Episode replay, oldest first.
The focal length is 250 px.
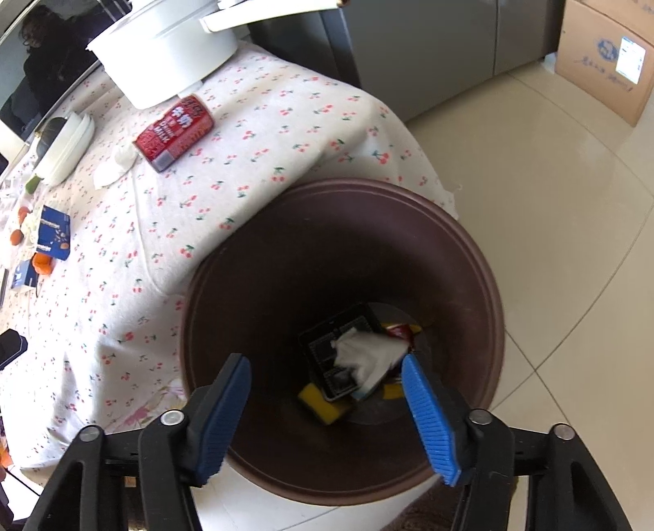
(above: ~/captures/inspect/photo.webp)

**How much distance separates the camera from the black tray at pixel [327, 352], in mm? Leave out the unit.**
401

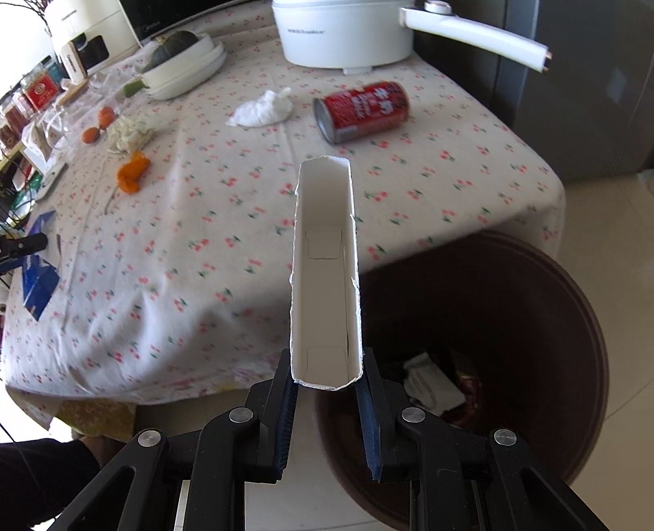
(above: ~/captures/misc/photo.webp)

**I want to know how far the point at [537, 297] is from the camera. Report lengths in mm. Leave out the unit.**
221

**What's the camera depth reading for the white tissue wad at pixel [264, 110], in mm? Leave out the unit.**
291

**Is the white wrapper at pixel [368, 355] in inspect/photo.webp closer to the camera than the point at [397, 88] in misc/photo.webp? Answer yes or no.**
No

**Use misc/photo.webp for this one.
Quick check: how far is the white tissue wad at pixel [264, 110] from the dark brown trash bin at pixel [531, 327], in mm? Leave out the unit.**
381

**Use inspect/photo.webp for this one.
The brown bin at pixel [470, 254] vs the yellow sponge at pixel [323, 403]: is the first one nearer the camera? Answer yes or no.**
Yes

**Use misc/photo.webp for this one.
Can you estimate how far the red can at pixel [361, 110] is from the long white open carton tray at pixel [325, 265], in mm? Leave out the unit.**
201

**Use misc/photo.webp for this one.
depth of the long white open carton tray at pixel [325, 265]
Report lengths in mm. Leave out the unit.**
106

